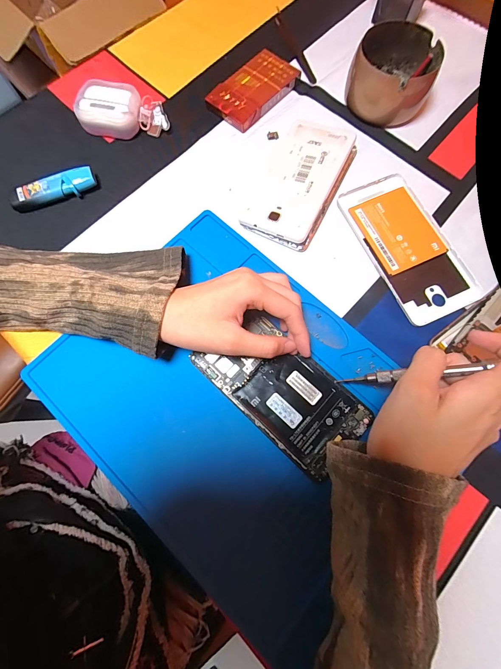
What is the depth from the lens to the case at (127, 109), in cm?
32.3
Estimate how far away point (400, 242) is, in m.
0.287
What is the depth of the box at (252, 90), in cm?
33.9
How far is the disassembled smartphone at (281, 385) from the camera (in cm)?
25.0
